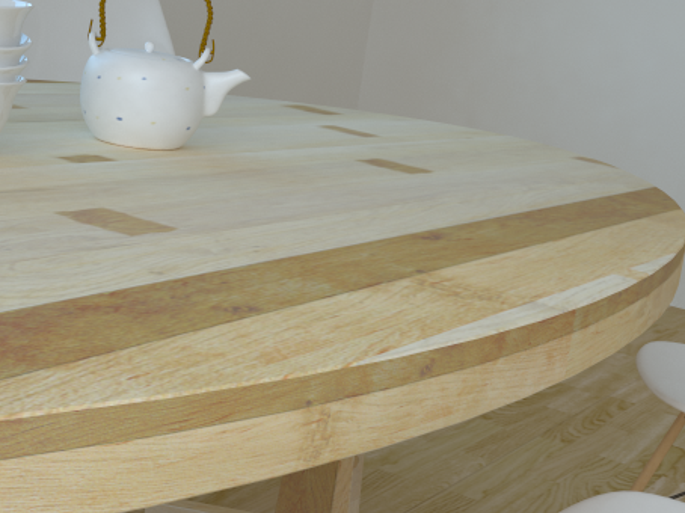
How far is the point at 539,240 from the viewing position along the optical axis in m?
1.40

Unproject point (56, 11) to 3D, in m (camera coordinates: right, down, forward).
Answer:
(-0.55, -0.48, 2.66)

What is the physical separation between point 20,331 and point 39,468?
0.47 feet

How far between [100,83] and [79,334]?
30.3 inches

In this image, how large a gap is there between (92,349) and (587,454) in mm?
2264

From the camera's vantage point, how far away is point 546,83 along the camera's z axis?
4728 mm

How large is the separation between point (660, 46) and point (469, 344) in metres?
3.73

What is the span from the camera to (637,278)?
4.21 feet

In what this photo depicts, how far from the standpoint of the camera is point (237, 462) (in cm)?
82

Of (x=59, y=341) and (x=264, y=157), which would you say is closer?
(x=59, y=341)

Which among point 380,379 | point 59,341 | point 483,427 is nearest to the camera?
point 59,341

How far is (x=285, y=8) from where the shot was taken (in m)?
4.60

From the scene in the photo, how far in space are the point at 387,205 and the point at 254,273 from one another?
1.37ft

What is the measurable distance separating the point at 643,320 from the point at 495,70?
11.8 feet

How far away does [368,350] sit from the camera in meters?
0.91

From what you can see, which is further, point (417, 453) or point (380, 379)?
point (417, 453)

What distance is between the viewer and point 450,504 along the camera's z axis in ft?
8.47

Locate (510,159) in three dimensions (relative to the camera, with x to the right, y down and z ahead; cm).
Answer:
(26, -15, 204)

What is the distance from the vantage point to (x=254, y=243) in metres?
1.19

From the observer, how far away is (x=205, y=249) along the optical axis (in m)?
1.14

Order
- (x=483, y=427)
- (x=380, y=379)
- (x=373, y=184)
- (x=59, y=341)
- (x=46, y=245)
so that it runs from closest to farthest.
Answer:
(x=59, y=341)
(x=380, y=379)
(x=46, y=245)
(x=373, y=184)
(x=483, y=427)

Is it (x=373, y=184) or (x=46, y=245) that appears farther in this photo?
(x=373, y=184)

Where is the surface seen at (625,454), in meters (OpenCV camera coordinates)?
(0.64, 0.45, 2.99)
